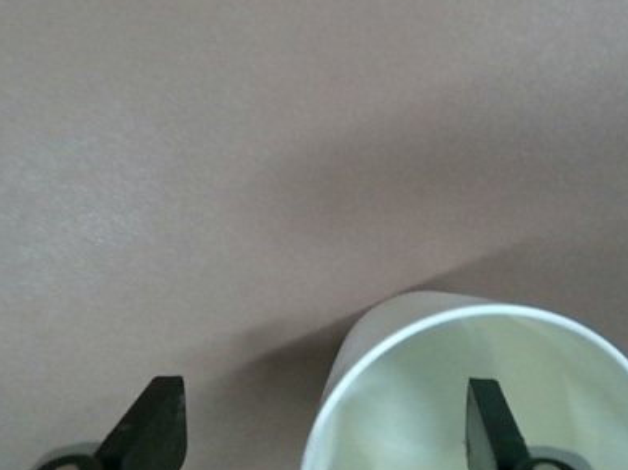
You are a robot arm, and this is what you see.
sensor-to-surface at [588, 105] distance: 8 inches.
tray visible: No.
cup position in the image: [407, 457]
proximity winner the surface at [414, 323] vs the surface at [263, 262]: The surface at [414, 323].
